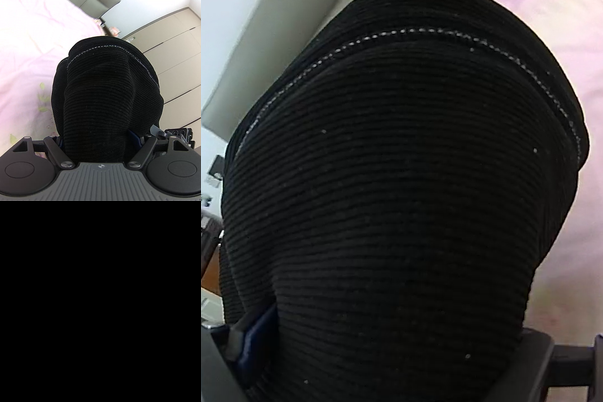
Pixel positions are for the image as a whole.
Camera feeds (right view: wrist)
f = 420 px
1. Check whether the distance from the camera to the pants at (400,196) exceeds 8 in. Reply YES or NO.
NO
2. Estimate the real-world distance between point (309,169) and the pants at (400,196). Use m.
approximately 0.023 m
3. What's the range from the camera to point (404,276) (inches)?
approximately 3.3 in
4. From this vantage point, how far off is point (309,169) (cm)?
approximately 9.5 cm
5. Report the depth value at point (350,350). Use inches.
approximately 3.3 in
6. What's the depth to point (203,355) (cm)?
approximately 7.7 cm
